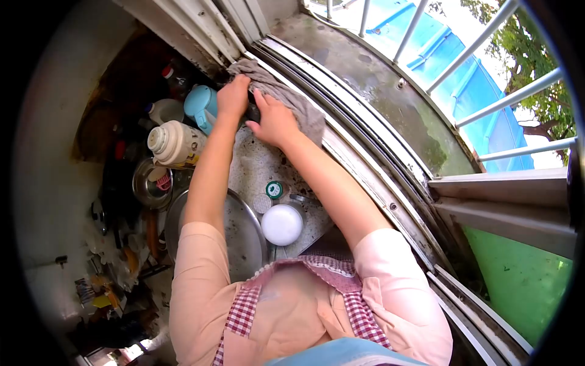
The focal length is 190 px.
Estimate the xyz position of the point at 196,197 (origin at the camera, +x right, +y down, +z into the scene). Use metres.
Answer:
(-0.162, 0.017, 0.275)

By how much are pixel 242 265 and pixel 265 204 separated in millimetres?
234

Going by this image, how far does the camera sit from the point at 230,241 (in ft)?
1.94

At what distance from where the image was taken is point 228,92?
35.1cm

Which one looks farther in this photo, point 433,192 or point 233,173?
point 233,173

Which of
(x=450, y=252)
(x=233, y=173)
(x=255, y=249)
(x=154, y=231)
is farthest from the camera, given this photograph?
(x=154, y=231)

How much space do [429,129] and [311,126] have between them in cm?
31.5

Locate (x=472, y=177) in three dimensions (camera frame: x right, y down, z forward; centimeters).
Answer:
(33.3, -1.7, 23.3)

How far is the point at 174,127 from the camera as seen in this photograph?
0.37 m

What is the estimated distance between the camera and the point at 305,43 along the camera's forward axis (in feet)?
1.36

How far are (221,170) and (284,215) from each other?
0.655 feet

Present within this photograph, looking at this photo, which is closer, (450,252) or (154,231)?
(450,252)

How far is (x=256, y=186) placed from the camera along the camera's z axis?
0.63 m

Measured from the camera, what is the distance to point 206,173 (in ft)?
0.94

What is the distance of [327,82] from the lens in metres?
0.39

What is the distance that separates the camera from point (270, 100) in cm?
36.4

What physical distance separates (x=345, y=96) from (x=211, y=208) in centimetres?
36.4

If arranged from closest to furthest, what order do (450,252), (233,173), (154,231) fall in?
(450,252), (233,173), (154,231)

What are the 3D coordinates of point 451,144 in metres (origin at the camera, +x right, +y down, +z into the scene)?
(0.419, -0.114, 0.366)

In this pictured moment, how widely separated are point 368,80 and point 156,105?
60.1 centimetres

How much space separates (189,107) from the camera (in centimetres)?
45.3

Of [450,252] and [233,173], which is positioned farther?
[233,173]

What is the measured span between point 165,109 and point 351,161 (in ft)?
1.86
